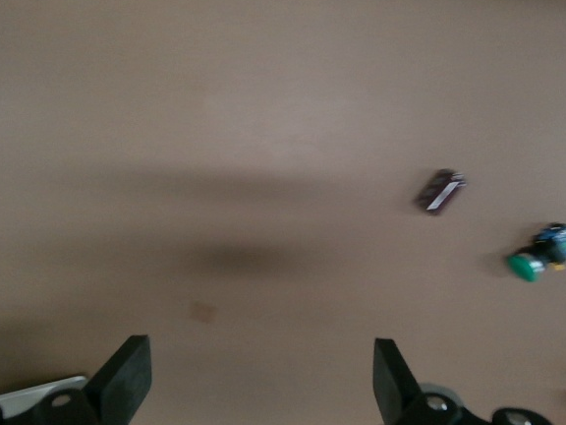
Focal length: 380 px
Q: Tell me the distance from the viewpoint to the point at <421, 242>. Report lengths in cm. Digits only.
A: 46.2
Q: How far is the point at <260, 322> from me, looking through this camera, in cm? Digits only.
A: 47.5
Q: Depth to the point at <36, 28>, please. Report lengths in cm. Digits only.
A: 41.2
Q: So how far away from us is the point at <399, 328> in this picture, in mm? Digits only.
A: 481
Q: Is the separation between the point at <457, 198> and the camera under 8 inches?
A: No.
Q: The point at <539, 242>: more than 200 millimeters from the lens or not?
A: Yes.
